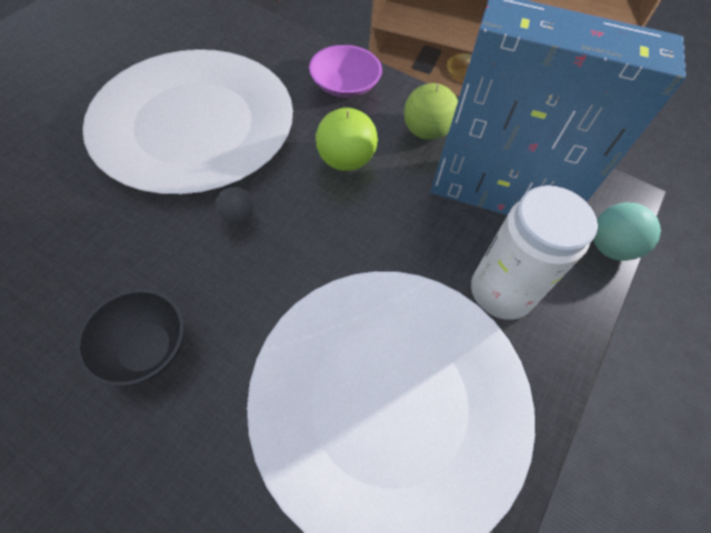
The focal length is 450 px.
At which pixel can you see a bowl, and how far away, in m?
(346, 70), 0.682 m

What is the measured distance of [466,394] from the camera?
448mm

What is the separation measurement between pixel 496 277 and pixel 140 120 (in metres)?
0.504

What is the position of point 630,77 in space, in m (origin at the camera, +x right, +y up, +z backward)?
(0.231, 0.159, -0.379)

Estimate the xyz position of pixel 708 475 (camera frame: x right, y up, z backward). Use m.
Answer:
(0.925, -0.549, -1.185)

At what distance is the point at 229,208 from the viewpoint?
1.659ft

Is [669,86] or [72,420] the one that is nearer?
[669,86]

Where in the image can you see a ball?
[627,231]

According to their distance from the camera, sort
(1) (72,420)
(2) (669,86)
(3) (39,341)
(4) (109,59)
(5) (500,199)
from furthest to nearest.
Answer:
(4) (109,59) → (5) (500,199) → (3) (39,341) → (1) (72,420) → (2) (669,86)

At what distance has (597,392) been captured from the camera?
1281 mm

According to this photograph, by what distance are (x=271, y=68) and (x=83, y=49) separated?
0.935ft

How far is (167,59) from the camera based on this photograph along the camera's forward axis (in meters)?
0.657

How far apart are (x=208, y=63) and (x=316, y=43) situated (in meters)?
0.172

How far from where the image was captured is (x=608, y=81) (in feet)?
1.274

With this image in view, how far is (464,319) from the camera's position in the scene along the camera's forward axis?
47.4 cm

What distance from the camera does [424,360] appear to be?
18.25 inches

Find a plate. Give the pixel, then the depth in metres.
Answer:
(390, 410), 0.437 metres

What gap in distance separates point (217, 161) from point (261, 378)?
0.296 m

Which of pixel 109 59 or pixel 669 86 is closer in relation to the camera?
pixel 669 86

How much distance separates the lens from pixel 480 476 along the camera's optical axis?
404mm
